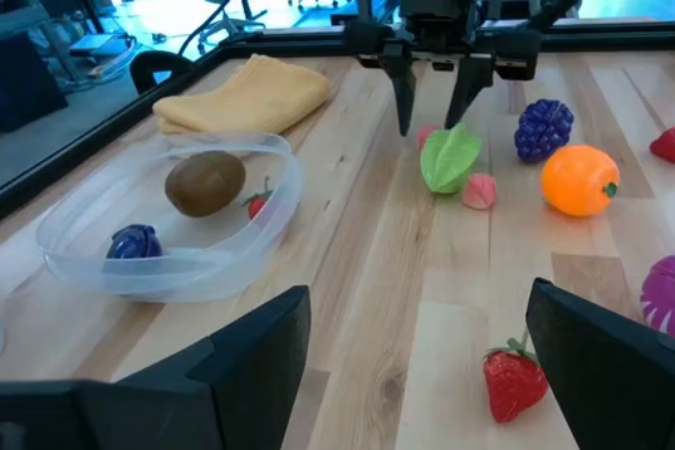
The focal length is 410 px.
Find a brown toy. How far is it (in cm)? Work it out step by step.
Pixel: (205, 181)
Edges: (170, 200), (242, 164)
Size in the image = √((242 - 170)² + (200 - 164)²) = 80 px
Real size ≈ 6.3 cm
Depth = focal length × real size / size in the image = 410 × 6.3 / 80 = 32.3 cm
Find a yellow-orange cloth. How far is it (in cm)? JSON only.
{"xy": [269, 94], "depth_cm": 49.0}
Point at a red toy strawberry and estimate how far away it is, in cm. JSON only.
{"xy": [513, 371], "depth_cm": 19.7}
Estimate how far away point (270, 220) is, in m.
0.28
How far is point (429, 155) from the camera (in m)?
0.35
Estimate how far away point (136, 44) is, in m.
3.67
